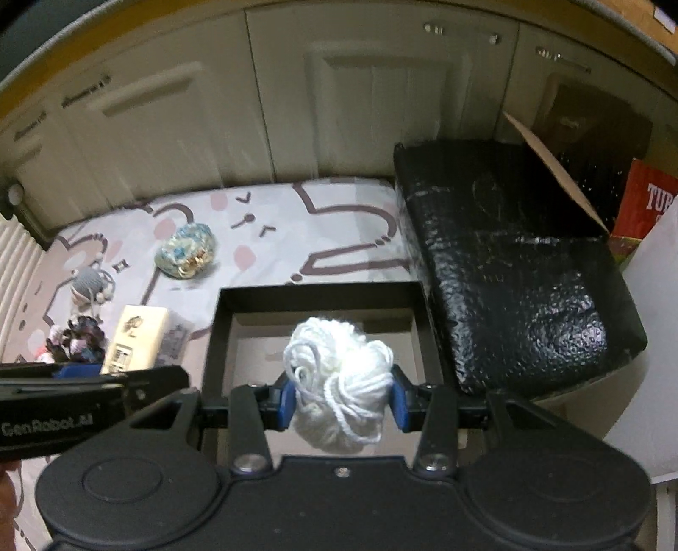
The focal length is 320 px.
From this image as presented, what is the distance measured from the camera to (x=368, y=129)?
41.8 centimetres

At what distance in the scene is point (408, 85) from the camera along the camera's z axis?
357 mm

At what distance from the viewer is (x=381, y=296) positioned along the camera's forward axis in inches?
12.66

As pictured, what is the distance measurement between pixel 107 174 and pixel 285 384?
573 millimetres

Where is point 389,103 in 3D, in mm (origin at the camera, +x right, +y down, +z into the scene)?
(59, -268, 380)

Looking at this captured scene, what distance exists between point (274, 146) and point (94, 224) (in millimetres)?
399

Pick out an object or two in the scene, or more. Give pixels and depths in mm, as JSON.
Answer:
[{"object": "black tray", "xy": [314, 297], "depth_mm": 314}]

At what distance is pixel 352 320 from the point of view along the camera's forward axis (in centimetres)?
34.6

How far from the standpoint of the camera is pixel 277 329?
0.342 metres

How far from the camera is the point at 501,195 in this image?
33.8cm

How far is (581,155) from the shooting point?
405 mm

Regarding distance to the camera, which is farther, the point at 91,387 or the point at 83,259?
the point at 83,259

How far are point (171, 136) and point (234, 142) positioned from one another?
0.105m

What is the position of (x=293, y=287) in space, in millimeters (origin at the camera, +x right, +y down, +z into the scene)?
(-50, -8, 300)

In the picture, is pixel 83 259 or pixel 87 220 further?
pixel 87 220

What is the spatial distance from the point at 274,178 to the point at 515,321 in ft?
1.357

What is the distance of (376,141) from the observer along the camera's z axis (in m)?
0.436
